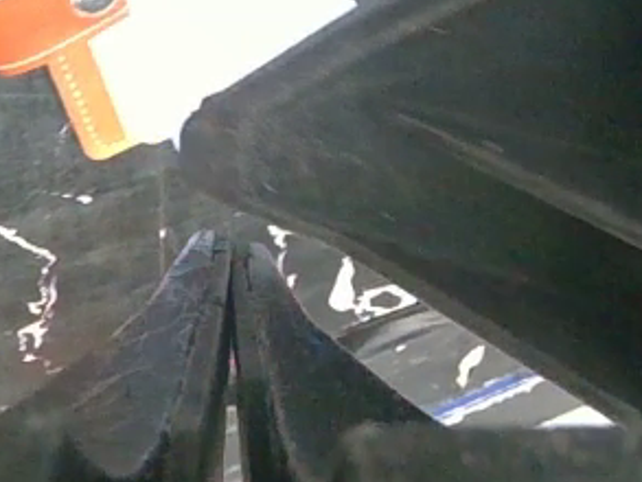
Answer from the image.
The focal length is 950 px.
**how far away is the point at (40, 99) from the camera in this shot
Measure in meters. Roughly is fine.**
The point at (40, 99) lies at roughly 0.22 meters from the camera.

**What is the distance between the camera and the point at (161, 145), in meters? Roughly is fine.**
Seen from the camera, the point at (161, 145) lies at a depth of 0.25 meters.

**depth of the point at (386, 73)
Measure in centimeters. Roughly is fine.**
The distance from the camera to the point at (386, 73) is 12 centimeters.

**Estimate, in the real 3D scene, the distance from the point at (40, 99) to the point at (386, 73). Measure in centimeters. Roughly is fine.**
The Euclidean distance from the point at (40, 99) to the point at (386, 73) measures 13 centimeters.

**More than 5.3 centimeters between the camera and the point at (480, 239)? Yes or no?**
Yes.

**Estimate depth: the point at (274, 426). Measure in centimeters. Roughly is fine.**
The point at (274, 426) lies at roughly 8 centimeters from the camera.

